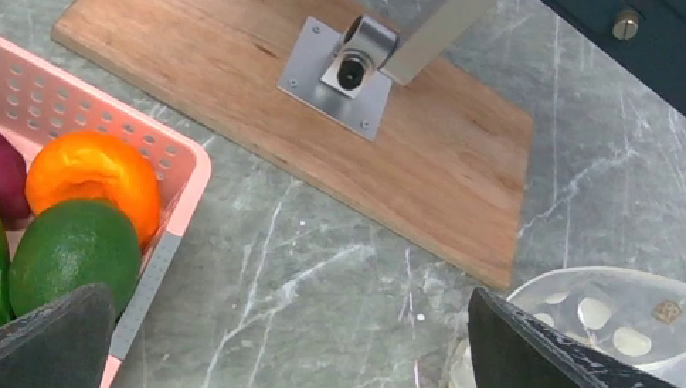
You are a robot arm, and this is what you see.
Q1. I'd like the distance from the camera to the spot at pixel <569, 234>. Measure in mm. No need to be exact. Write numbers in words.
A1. Six hundred fifty-four millimetres.

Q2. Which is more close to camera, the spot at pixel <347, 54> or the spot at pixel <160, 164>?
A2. The spot at pixel <160, 164>.

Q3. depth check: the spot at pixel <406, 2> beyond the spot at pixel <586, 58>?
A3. No.

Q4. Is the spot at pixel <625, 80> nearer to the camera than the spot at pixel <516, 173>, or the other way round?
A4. The spot at pixel <516, 173>.

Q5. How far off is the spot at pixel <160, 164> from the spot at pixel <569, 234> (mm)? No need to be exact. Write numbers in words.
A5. Four hundred forty-two millimetres.

